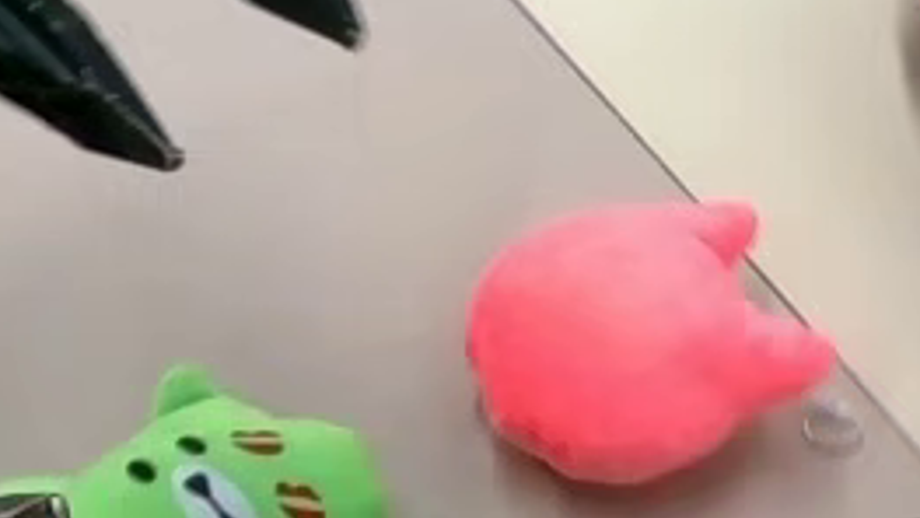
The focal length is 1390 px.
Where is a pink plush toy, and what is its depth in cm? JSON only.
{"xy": [624, 355], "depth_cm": 37.6}
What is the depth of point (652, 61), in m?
0.544
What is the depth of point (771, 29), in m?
0.555
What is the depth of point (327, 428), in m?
0.359
